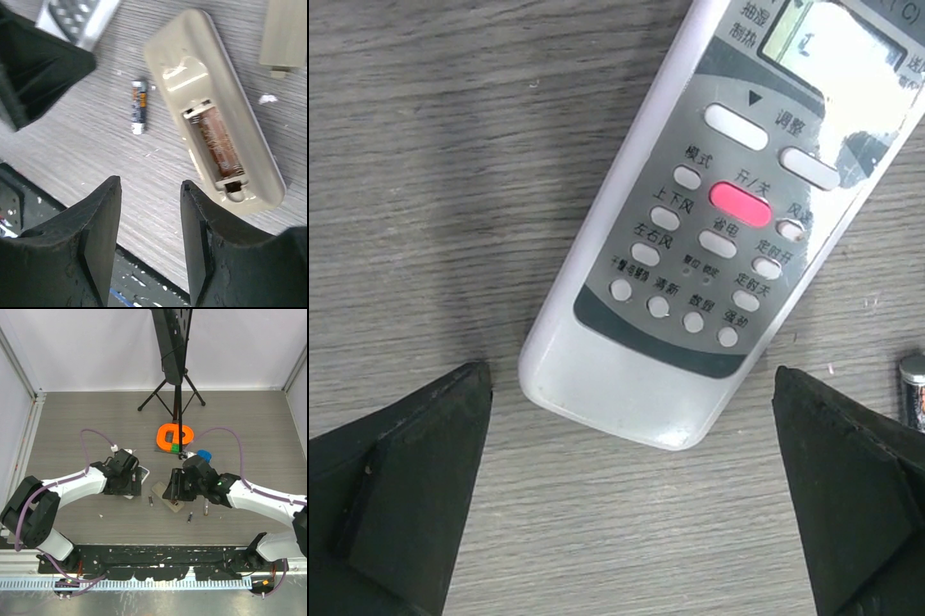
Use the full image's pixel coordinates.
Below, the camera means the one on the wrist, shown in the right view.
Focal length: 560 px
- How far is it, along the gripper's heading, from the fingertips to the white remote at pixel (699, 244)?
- 0.8 cm
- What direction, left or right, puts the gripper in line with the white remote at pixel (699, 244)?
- right
